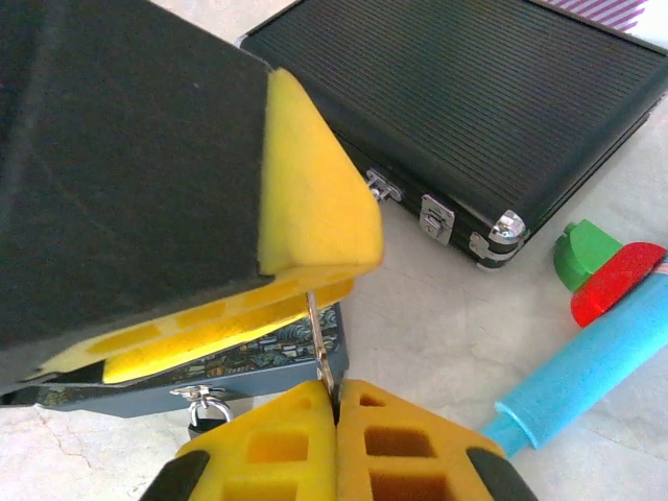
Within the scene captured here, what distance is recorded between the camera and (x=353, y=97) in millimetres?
307

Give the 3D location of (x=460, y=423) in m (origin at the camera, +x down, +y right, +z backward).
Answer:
(0.107, 0.082, -0.254)

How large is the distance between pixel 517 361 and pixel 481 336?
0.087ft

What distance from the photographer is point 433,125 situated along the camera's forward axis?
285 millimetres

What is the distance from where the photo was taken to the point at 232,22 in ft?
1.612

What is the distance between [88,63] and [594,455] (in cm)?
29.8

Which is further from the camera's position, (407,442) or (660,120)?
(660,120)

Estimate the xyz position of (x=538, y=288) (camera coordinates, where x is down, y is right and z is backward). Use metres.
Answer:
(0.026, 0.147, -0.288)

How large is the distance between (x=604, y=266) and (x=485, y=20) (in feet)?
0.712

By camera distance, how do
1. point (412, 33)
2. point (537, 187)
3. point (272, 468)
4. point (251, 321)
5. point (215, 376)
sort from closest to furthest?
1. point (272, 468)
2. point (251, 321)
3. point (215, 376)
4. point (537, 187)
5. point (412, 33)

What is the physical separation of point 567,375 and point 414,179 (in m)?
0.149

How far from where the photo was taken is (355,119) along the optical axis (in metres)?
0.298

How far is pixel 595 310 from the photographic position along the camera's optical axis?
0.819 ft

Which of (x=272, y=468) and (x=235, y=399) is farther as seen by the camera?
(x=235, y=399)

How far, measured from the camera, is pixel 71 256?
0.155ft

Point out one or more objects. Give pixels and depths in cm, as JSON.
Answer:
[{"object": "red block", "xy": [618, 284], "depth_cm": 25.0}]

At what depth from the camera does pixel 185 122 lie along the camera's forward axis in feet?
0.188

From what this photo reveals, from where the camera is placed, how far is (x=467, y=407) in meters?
0.258
